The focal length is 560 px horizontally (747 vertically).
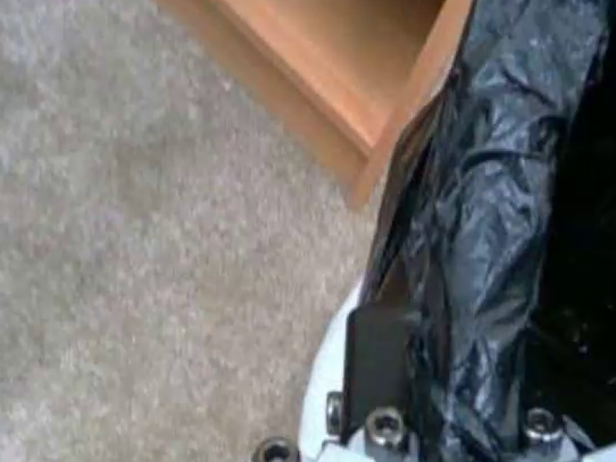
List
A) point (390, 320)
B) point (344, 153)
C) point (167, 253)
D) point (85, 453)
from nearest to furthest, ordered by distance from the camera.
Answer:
1. point (390, 320)
2. point (85, 453)
3. point (167, 253)
4. point (344, 153)

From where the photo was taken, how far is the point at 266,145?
558 millimetres

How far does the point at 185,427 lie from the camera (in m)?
0.43

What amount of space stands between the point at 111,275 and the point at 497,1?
40.4 centimetres

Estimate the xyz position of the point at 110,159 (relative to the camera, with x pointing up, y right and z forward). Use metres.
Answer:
(0.045, -0.167, 0.505)

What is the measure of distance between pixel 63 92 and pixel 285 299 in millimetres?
235

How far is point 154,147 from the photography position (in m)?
0.52

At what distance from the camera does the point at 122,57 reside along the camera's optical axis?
55.2 centimetres

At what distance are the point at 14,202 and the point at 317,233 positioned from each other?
0.815ft

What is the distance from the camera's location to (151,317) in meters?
0.46

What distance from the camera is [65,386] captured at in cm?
41.8

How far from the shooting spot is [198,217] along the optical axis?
0.51 metres

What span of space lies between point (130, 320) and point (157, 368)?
0.120 ft

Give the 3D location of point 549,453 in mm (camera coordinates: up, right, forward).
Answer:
(-29, 42, 90)

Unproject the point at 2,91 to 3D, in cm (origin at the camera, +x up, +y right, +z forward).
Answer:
(8.5, -25.1, 50.3)

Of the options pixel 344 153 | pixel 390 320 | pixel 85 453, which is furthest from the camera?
pixel 344 153

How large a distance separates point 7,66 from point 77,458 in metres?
0.27

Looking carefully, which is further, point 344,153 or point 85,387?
point 344,153

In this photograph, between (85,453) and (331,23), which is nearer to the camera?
(85,453)

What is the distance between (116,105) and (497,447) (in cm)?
49.5

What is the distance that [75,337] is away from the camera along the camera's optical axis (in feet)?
1.42

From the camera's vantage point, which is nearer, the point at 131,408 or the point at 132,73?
the point at 131,408

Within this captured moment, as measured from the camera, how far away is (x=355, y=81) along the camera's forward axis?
0.53m
